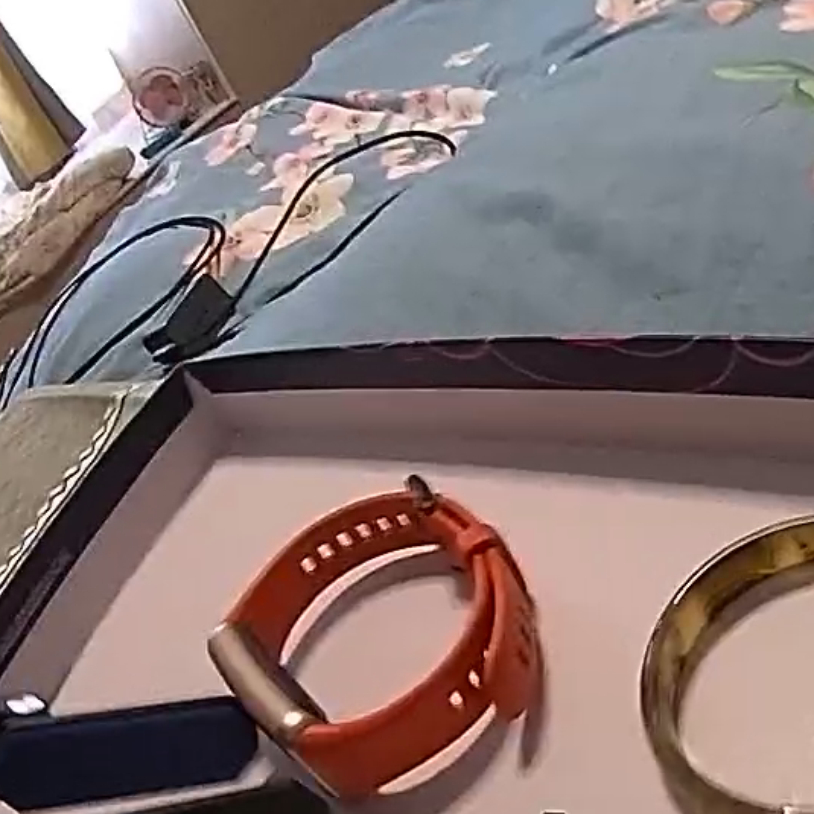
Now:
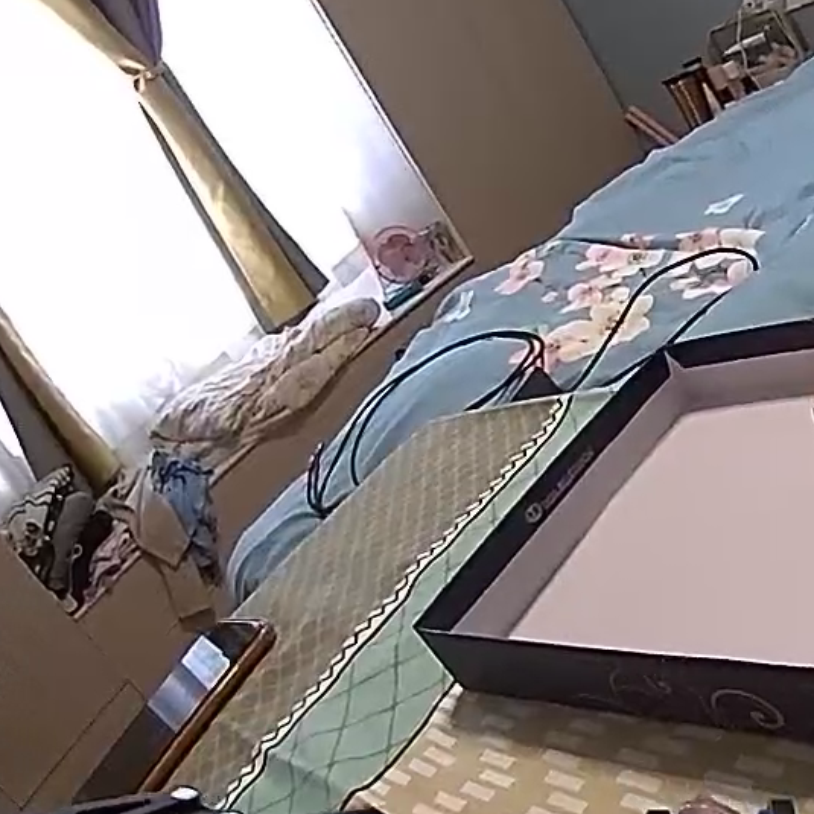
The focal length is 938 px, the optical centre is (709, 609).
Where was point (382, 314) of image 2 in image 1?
[137, 163]
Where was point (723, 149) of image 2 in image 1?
out of view
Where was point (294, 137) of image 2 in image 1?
out of view
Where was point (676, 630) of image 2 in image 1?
out of view
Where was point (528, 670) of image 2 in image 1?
out of view
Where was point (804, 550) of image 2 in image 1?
out of view
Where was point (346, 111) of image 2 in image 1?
out of view
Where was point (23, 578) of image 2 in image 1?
out of view
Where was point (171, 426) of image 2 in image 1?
out of view
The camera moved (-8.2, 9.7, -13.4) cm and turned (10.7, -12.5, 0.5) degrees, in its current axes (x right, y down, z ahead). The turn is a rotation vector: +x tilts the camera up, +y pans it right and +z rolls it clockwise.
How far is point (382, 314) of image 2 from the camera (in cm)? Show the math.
Match in image 1: (137, 163)
Lens distortion: too large to triangulate
Estimated depth ≈ 235.4 cm
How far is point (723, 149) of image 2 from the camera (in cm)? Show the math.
Match in image 1: out of view, so can't triangulate
Estimated depth ≈ 125.5 cm
